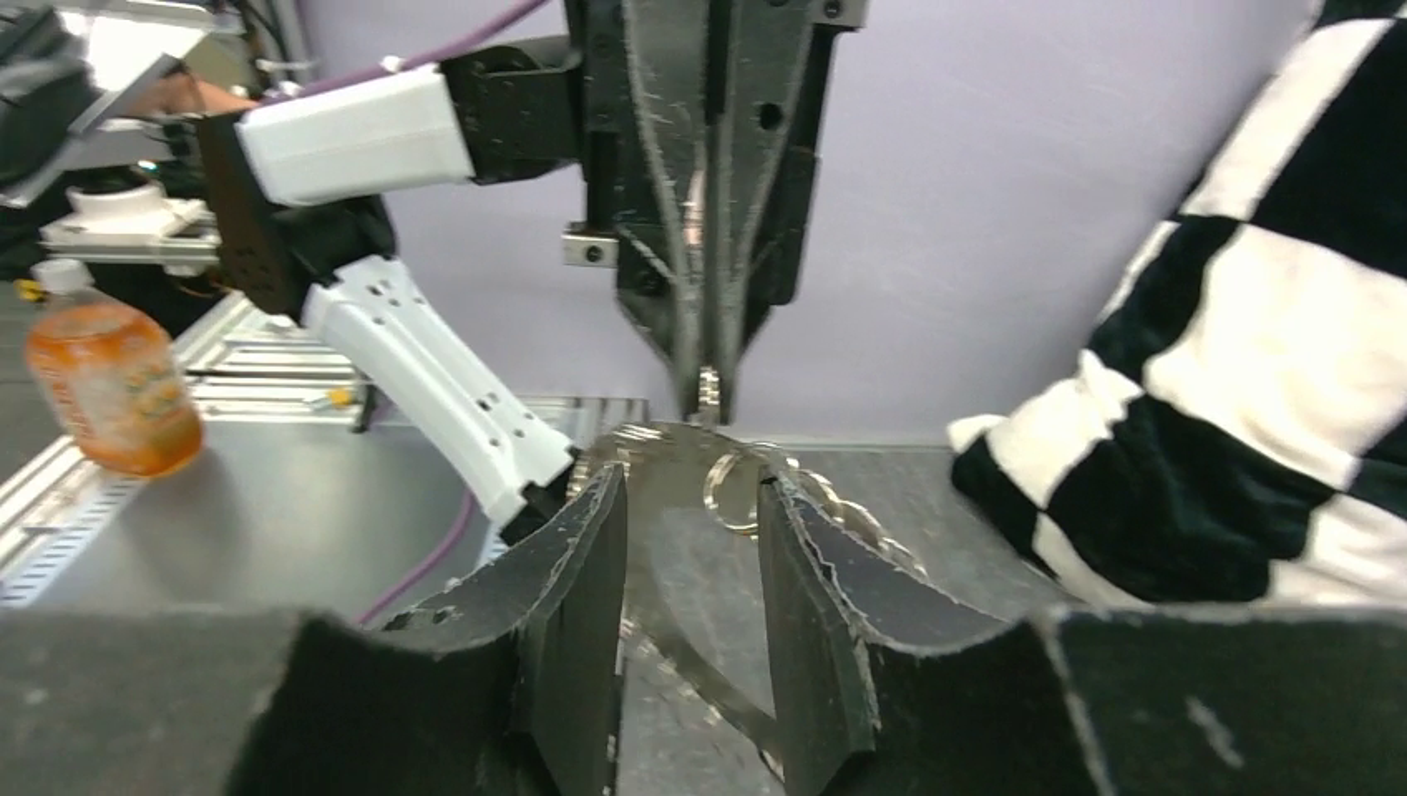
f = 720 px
the orange bottle max extent ... 20.5 centimeters.
farther object (the pillow | the orange bottle) ... The orange bottle.
